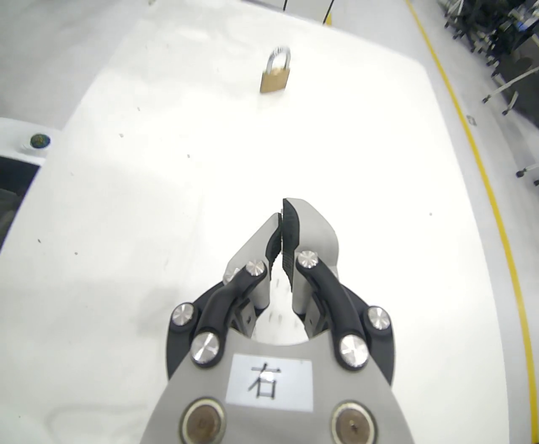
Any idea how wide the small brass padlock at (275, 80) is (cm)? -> 3.6 centimeters
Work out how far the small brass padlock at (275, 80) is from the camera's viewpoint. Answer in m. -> 0.291 meters
